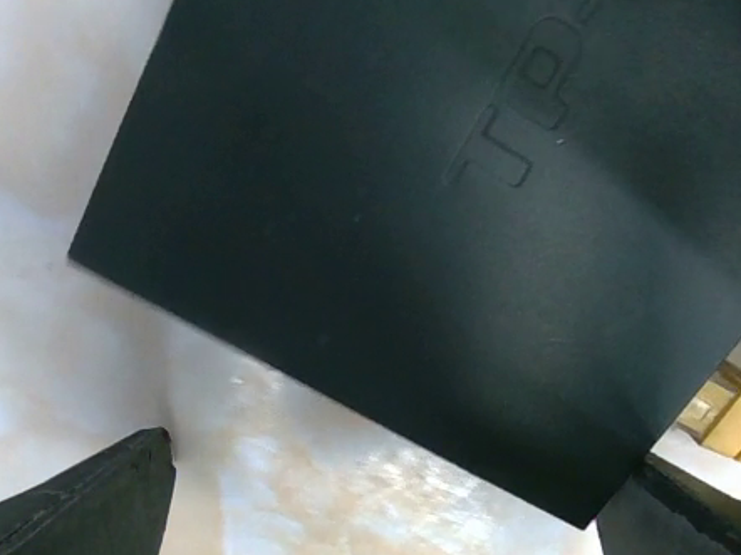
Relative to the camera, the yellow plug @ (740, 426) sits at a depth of 14 cm.
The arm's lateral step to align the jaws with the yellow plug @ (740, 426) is 7 cm right.
